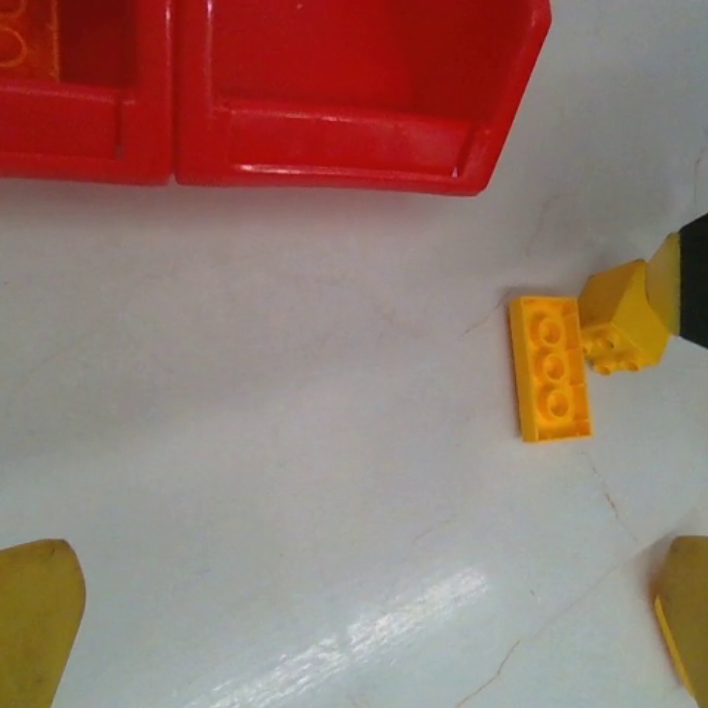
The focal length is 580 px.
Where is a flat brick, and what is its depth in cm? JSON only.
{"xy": [550, 366], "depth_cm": 26.1}
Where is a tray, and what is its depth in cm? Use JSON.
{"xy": [331, 140], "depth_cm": 19.8}
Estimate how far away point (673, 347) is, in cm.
30.4
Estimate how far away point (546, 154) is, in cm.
28.8
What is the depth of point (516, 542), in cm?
25.0
